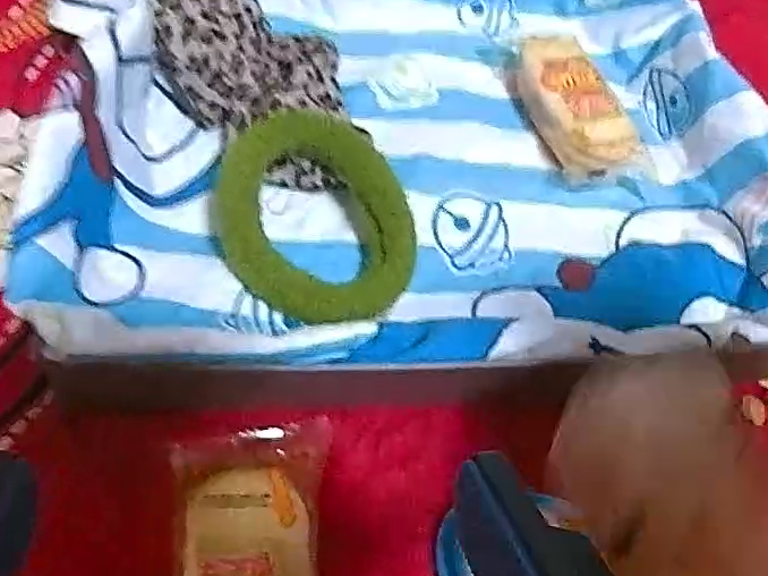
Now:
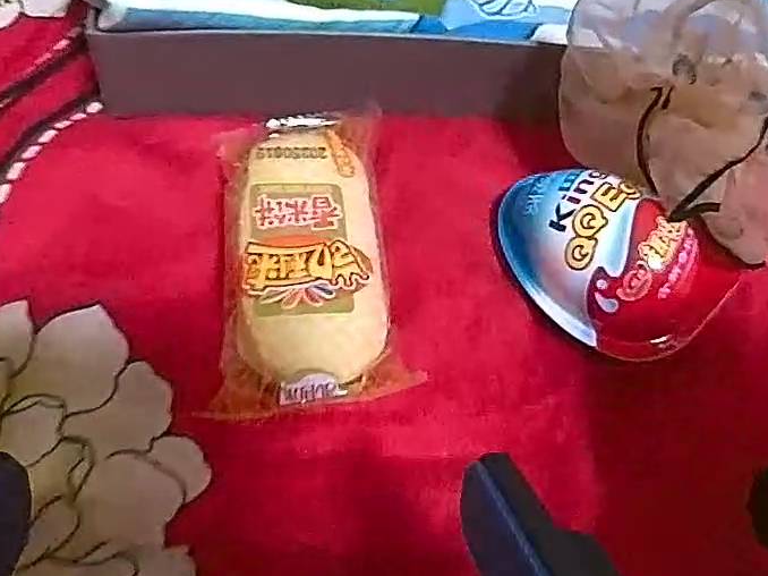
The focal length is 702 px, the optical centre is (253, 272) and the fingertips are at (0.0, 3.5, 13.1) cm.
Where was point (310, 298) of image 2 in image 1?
out of view
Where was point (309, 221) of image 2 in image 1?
out of view
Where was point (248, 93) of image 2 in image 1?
[200, 399]
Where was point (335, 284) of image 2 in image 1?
out of view
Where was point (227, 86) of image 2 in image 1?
[177, 396]
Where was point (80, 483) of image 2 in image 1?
out of view
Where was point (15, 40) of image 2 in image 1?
out of view
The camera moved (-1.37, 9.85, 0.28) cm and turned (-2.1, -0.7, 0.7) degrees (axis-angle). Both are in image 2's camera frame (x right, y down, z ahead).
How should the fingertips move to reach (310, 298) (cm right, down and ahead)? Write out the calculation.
Same point in image 1: out of view, so can't triangulate
Depth ≈ 18.4 cm
Right of the camera = (x - centre x) × depth / focal length = (310 - 253) × 18.4 / 702 = 1.5 cm
Down from the camera = (y - centre y) × depth / focal length = (298 - 272) × 18.4 / 702 = 0.7 cm
Offset = (right, down, depth) - fingertips = (1.5, 0.7, 18.4) - (0.0, 3.5, 13.1) = (1.5, -2.8, 5.3) cm
Between the fingers? no
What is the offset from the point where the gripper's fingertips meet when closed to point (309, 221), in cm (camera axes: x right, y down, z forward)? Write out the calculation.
Same point in image 1: out of view, so can't triangulate
Depth ≈ 19.6 cm
Right of the camera = (x - centre x) × depth / focal length = (309 - 253) × 19.6 / 702 = 1.6 cm
Down from the camera = (y - centre y) × depth / focal length = (221 - 272) × 19.6 / 702 = -1.4 cm
Offset = (right, down, depth) - fingertips = (1.6, -1.4, 19.6) - (0.0, 3.5, 13.1) = (1.6, -4.9, 6.5) cm
Between the fingers? no
